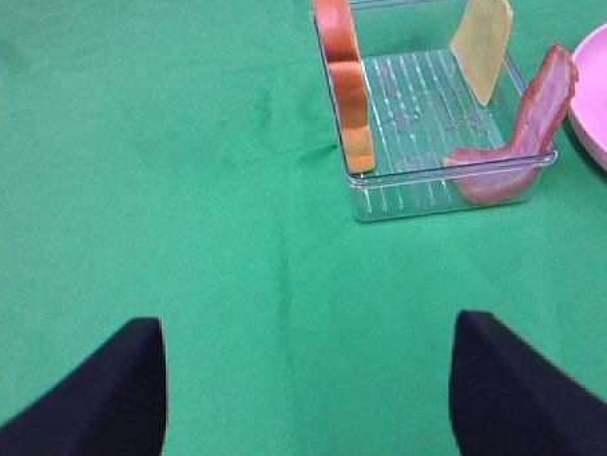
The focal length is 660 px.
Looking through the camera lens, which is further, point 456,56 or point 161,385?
point 456,56

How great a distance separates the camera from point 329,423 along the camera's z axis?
0.365 m

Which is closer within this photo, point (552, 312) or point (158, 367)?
point (158, 367)

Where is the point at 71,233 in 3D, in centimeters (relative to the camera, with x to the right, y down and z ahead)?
(-15.9, 0.3, 45.6)

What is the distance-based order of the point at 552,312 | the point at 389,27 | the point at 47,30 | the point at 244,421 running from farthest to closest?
the point at 47,30
the point at 389,27
the point at 552,312
the point at 244,421

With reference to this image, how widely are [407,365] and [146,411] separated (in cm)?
29.0

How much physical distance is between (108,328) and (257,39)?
0.963 ft

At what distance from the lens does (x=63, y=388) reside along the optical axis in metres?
0.092

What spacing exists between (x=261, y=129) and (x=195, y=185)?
0.071 meters

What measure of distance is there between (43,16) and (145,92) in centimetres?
16.3

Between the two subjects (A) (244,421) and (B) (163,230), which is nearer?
(A) (244,421)

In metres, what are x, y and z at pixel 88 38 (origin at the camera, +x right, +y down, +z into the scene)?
(-0.194, -0.172, 0.592)

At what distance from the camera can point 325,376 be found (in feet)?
1.251

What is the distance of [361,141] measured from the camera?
444 millimetres

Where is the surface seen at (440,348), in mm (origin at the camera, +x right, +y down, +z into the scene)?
(79, 69, 388)

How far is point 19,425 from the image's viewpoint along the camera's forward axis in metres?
0.083

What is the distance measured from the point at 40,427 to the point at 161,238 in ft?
1.221

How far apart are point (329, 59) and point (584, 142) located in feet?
0.639

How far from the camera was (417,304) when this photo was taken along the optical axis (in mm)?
406

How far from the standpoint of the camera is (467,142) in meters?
0.484

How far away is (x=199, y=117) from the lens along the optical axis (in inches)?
20.47

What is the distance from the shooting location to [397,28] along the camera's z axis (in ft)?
1.765

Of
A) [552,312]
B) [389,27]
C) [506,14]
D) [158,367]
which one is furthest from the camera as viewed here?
[389,27]
